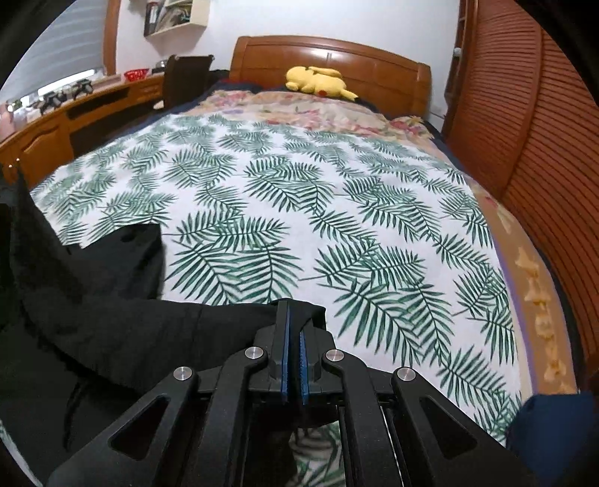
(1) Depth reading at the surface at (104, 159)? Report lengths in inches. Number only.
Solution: 18.8
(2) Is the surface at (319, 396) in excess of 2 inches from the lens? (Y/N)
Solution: Y.
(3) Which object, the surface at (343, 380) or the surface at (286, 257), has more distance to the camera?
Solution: surface at (286, 257)
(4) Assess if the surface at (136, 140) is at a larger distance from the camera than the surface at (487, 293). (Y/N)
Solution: Y.
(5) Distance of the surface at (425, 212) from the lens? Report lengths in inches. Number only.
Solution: 14.8
